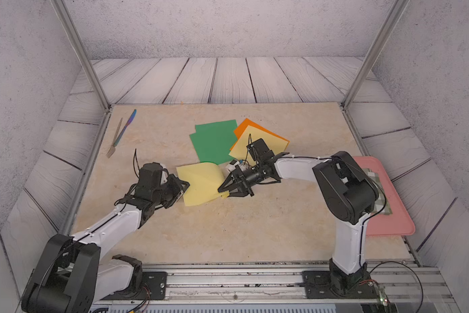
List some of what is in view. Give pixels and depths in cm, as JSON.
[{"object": "orange paper sheet", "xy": [238, 131], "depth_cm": 114.2}, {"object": "black cable right base", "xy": [374, 266], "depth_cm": 75.4}, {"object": "blue purple pen", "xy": [133, 114], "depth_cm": 121.2}]
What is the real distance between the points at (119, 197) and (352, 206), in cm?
76.1
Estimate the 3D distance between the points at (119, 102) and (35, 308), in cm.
96.6
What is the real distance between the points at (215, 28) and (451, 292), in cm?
112.0
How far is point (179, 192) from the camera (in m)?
0.779
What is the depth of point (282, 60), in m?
1.091
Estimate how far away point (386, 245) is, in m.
0.826
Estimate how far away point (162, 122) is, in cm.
117.1
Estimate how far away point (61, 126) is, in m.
0.908
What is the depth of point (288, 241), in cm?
83.1
